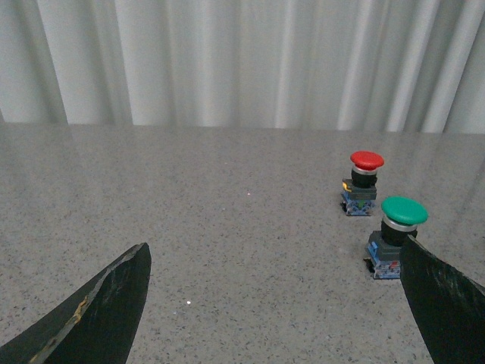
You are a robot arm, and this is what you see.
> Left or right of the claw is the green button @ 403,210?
right
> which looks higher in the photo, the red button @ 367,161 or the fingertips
the red button @ 367,161
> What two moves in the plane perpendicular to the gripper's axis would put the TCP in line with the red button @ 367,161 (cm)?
right 13.8 centimetres, then down 8.1 centimetres
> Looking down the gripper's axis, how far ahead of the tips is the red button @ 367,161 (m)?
around 0.242 metres
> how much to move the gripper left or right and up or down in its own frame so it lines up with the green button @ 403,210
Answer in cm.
right 13.5 centimetres, then down 8.3 centimetres
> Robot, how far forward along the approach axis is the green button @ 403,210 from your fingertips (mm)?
around 144 millimetres
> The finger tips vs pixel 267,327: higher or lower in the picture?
higher
